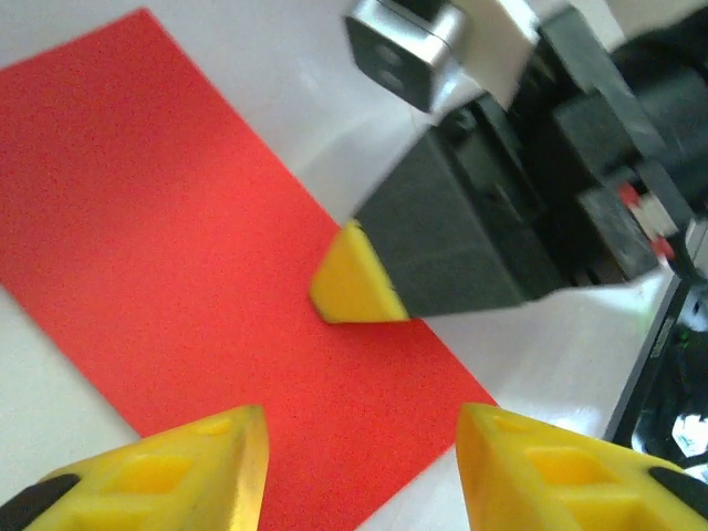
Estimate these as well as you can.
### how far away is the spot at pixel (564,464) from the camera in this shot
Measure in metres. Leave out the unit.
0.072

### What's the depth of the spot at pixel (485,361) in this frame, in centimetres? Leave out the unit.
23.5

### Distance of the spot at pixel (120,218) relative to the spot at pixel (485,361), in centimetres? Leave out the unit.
18.8

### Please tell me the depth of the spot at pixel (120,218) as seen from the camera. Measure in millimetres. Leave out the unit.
162

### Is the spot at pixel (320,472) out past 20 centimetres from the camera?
no

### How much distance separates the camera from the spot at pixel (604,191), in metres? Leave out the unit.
0.100

